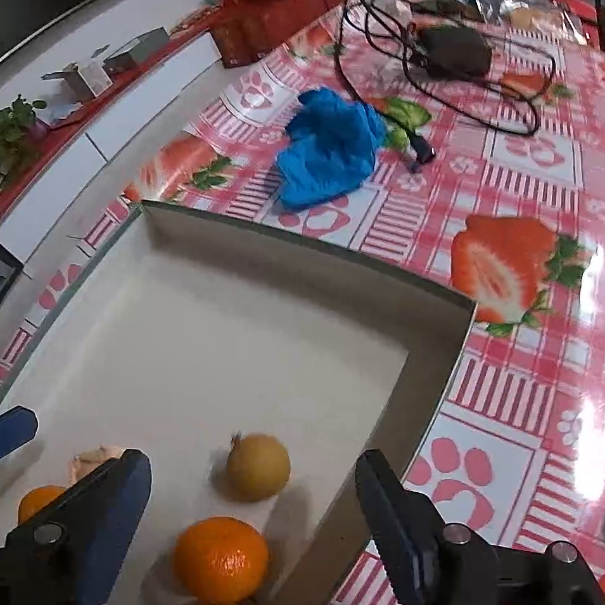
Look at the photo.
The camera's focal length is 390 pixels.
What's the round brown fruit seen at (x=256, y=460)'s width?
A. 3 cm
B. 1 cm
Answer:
A
